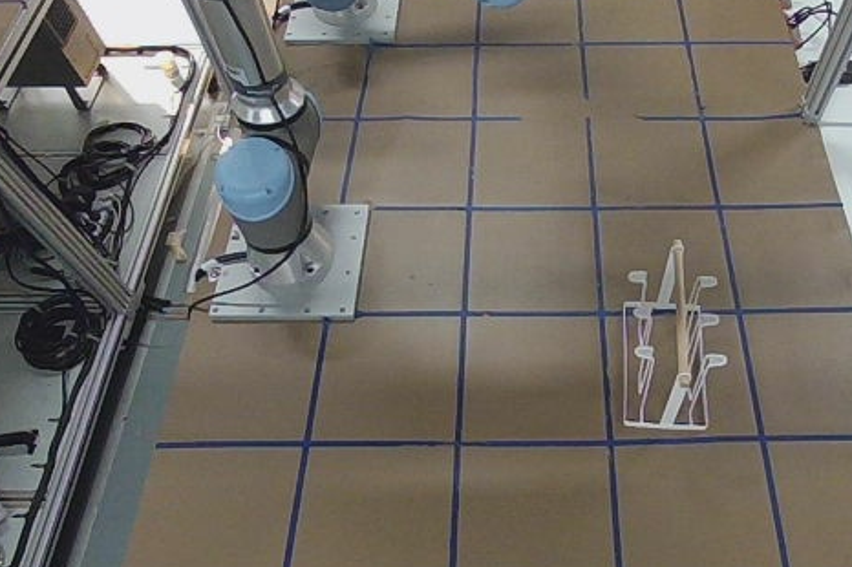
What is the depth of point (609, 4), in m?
1.619
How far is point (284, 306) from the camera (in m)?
1.179
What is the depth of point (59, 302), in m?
1.951
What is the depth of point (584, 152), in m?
1.374
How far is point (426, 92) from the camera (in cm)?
146.0
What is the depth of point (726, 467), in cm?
103.9
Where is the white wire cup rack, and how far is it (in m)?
(664, 339), 1.146 m
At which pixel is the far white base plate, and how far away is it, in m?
(375, 15), 1.569 m
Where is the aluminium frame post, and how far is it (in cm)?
(841, 64), 127.6 cm
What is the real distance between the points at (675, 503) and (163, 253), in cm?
191.9
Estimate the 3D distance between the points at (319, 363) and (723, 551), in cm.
70.7
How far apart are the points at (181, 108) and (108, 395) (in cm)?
109.2
